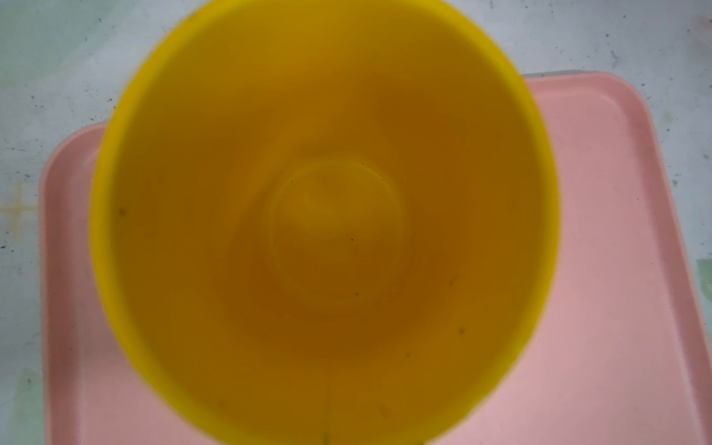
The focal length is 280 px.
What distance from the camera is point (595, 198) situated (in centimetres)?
19.8

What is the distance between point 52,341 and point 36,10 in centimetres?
19.3

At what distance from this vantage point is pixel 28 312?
6.09 inches

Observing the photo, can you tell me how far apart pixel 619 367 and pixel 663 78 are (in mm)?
202

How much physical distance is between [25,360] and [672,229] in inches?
15.79

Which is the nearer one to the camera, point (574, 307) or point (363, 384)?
point (363, 384)

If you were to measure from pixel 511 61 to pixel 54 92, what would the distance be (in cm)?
30.4

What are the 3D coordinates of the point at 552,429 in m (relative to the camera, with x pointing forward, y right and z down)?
(0.181, 0.120, 0.118)

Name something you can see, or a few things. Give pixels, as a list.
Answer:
- yellow cup [326,214]

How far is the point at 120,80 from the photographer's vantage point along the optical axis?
0.564 ft

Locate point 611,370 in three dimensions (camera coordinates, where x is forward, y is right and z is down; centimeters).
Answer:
(18.8, 16.3, 8.8)

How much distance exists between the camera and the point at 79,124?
6.56 inches

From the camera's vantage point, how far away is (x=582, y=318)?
0.621ft

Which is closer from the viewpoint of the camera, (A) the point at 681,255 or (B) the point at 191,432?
(B) the point at 191,432

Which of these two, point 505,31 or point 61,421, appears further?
point 505,31

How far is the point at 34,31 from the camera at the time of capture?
0.552 feet

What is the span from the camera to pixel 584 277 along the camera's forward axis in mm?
192

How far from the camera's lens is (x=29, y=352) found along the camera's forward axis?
0.503ft
